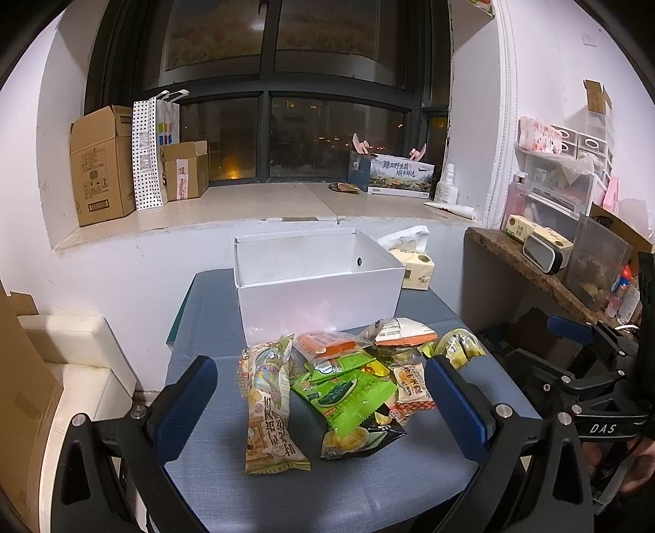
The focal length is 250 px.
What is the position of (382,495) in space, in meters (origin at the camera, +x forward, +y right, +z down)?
(0.207, 0.068, 0.244)

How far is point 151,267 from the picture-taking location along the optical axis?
0.566 m

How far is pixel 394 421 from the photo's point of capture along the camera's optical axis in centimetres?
25.6

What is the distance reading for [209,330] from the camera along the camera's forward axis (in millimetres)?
428

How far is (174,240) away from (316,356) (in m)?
0.491

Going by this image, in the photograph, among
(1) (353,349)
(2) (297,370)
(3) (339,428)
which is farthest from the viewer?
(2) (297,370)

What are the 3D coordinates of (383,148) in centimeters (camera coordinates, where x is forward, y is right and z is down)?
(108.5, 30.0, -66.4)

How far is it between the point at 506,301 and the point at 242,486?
4.438ft

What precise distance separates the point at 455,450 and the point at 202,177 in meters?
1.068

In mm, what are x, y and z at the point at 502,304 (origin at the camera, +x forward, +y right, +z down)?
(1057, 928, 109)

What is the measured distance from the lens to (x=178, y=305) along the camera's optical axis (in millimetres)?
645

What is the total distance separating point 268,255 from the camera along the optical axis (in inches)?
21.52

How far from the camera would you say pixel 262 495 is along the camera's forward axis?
0.201m

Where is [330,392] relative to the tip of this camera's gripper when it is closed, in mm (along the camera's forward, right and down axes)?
(143, 9, 91)

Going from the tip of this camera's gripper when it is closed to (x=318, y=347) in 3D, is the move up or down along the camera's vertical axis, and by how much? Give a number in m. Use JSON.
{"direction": "down", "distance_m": 0.045}

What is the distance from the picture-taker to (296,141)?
39.00 inches

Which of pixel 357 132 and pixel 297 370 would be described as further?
pixel 357 132

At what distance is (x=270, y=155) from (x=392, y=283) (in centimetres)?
88.1

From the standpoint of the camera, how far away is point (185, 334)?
16.26 inches

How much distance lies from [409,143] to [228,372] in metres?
1.241

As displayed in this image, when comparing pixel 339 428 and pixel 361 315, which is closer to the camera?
pixel 339 428

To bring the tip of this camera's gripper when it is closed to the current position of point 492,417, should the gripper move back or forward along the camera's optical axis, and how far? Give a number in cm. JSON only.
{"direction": "back", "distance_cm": 6.8}

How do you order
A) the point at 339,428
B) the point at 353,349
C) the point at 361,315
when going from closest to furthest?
the point at 339,428
the point at 353,349
the point at 361,315

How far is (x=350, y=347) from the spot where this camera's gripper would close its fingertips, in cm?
18.3

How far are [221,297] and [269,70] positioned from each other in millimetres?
955

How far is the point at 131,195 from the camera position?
2.116ft

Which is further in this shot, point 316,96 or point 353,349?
point 316,96
